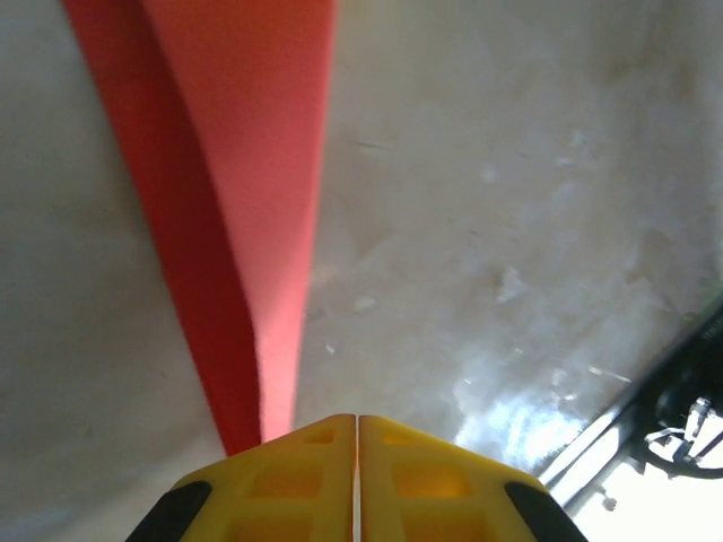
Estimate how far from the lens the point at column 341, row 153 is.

10.2 centimeters

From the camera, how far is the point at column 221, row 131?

8.1 centimeters

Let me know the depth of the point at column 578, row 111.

15.2 centimeters

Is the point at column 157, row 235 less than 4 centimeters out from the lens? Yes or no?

No

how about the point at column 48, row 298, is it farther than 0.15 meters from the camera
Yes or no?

No

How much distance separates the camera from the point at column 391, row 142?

10.9 centimeters

